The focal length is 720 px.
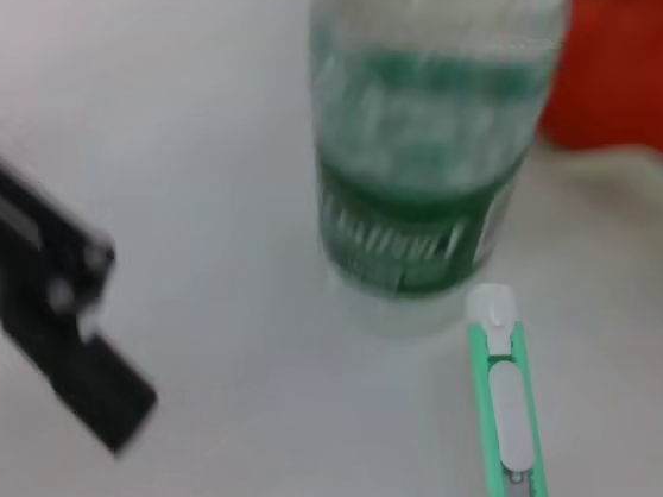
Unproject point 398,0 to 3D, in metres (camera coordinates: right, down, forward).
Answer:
(0.013, -0.049, 0.141)

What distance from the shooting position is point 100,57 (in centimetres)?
30.8

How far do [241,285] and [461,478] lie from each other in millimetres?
98

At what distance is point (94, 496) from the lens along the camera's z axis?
22.3 centimetres

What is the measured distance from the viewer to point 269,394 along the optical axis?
0.777ft

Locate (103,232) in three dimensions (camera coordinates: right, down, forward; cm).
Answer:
(-8.3, -0.6, 26.7)

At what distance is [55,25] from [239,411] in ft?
0.633

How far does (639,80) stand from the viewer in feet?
0.781

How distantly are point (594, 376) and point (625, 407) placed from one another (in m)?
0.013

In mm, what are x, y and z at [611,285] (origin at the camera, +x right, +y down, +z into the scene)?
(99, 13, 253)

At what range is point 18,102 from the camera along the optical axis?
0.975ft

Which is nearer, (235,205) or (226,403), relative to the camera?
(226,403)

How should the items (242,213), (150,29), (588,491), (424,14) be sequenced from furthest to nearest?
(150,29), (242,213), (588,491), (424,14)

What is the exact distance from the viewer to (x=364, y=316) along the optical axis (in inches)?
9.80

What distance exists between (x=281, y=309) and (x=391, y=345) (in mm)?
40

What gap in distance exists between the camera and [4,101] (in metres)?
0.298

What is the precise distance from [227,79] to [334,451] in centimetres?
16.0

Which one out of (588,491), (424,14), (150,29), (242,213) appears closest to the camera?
(424,14)

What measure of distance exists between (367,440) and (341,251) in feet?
0.203

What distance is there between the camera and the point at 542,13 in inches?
5.93

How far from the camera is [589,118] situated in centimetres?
25.2

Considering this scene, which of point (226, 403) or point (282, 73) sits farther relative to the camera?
point (282, 73)
